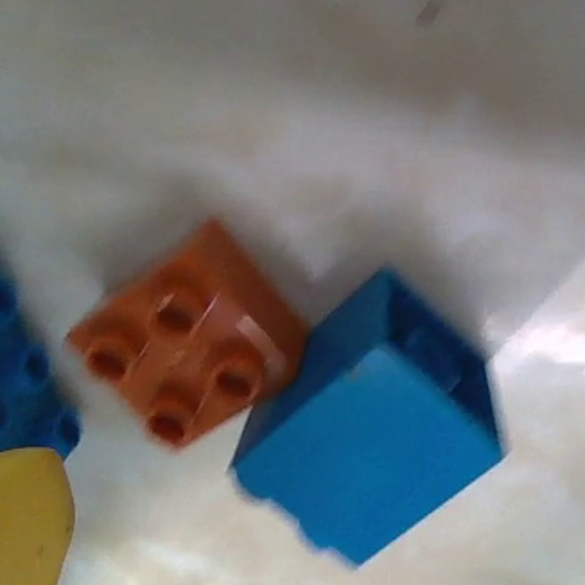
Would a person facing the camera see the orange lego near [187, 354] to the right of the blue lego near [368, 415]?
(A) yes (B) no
A

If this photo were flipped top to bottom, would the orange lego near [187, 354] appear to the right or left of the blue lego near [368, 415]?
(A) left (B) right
A

